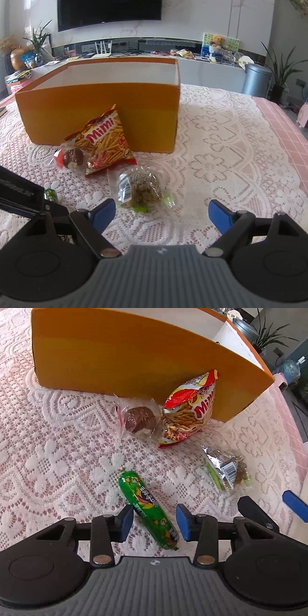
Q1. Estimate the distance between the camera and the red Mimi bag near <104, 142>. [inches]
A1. Roughly 8.7 in.

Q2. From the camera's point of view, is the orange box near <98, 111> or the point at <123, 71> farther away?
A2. The point at <123, 71>.

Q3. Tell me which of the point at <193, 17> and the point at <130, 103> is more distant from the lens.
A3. The point at <193, 17>.

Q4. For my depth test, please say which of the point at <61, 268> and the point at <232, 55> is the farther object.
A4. The point at <232, 55>.

